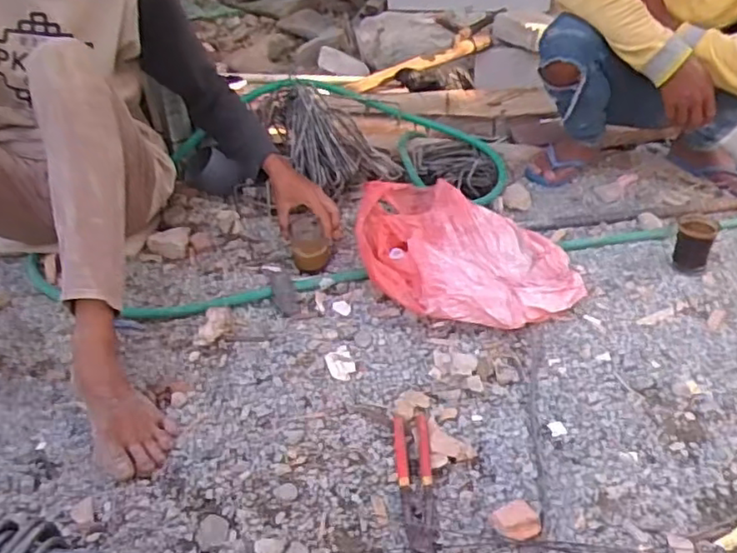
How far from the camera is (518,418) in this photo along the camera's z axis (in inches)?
35.10

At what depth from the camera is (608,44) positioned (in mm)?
1214

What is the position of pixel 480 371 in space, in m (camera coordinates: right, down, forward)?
(0.169, 0.143, 0.962)

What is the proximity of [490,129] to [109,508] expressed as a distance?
154.8 cm

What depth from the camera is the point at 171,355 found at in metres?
1.029

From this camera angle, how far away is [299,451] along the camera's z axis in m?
0.852

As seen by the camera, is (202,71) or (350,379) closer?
(350,379)

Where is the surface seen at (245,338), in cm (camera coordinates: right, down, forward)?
(-20.3, 10.3, 105.4)

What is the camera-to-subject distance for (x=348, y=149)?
1423 millimetres

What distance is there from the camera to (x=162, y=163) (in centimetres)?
121.4

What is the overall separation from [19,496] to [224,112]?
0.758m

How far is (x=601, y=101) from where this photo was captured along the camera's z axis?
4.504 feet

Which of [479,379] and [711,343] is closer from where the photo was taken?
[479,379]

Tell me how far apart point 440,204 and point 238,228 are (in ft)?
1.455

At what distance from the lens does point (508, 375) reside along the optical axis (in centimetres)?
95.9

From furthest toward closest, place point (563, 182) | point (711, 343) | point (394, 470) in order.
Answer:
point (563, 182) > point (711, 343) > point (394, 470)

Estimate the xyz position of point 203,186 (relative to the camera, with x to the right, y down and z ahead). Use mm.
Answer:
(-381, -206, 1467)

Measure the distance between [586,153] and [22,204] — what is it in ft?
4.166

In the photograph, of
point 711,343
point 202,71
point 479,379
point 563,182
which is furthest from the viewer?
point 563,182

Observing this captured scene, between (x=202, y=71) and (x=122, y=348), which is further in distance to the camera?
(x=202, y=71)

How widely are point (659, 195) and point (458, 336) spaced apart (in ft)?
2.332

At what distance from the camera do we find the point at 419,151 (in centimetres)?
153.1

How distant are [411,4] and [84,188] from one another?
186.0 cm
